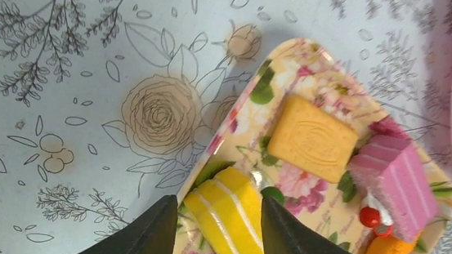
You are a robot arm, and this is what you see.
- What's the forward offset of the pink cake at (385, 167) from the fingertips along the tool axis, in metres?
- Roughly 0.046 m ahead of the tips.
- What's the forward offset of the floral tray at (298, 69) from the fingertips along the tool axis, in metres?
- Roughly 0.080 m ahead of the tips.
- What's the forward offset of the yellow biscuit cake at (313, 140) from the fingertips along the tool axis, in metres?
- Roughly 0.054 m ahead of the tips.
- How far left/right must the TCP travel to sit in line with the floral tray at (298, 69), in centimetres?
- My estimate is 4.3 cm to the right.
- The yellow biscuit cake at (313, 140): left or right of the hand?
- Right, as far as I can tell.
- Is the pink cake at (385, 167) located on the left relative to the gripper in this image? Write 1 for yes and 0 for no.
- 0
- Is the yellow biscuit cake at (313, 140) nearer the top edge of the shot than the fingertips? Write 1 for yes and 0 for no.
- 1.
